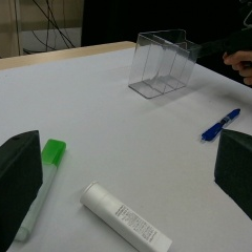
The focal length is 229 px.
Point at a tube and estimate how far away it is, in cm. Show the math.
Position in the image: (125, 216)
Edges: (116, 232), (133, 211)
Apparent span = sqrt((133 - 116)^2 + (232 - 211)^2) = 27 px
Real span: about 2.4 cm
Depth = focal length * real span / apparent span = 229 * 2.4 / 27 = 20.4 cm
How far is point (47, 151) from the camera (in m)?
0.260
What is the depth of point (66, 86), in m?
0.413
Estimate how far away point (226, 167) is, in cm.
9.4
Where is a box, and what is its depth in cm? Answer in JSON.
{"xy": [162, 62], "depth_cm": 39.2}
